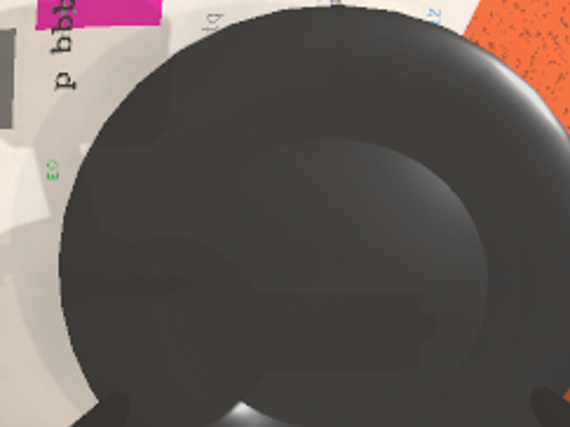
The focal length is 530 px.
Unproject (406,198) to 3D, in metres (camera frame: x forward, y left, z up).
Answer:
(0.159, -0.037, 0.005)

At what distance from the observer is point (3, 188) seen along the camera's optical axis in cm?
16.9

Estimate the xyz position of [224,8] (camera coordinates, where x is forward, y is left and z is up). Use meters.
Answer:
(0.154, 0.019, 0.063)

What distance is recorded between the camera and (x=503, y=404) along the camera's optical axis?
16.5 cm

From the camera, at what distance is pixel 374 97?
147 mm

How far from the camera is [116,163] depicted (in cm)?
15.2

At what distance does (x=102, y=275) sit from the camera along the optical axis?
0.527ft

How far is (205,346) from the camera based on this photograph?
0.566 feet

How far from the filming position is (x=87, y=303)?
0.16 meters

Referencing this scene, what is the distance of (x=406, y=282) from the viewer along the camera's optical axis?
0.540 ft
